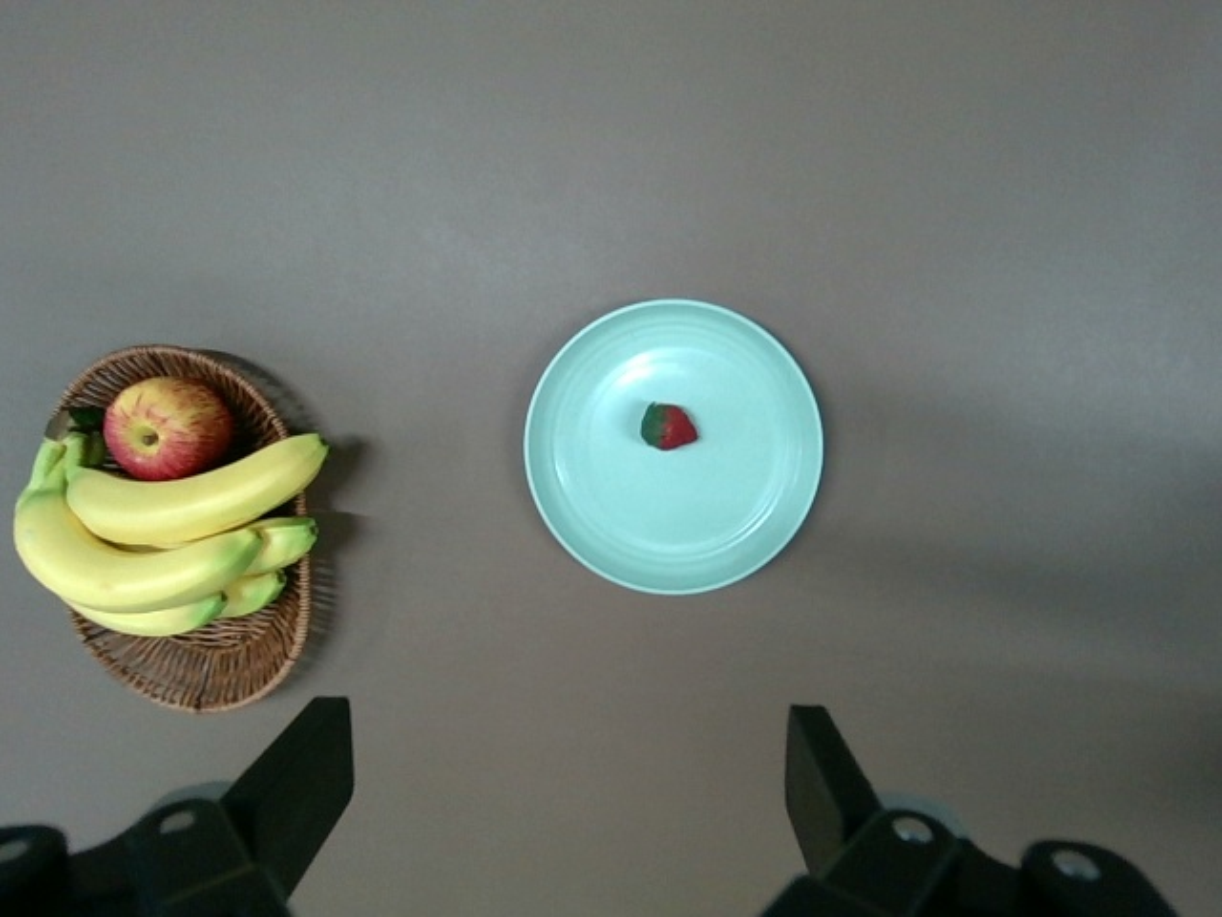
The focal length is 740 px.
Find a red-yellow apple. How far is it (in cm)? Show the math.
Position in the image: (168, 425)
Opposite edges: (168, 377), (168, 480)
Size in pixels = 480 - 377 = 103 px
True size ≈ 6.9 cm
Distance from the camera = focal length × true size / size in pixels = 740 × 6.9 / 103 = 49.6 cm
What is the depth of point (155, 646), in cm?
58.3
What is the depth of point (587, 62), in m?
0.481
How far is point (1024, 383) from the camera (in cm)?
48.1
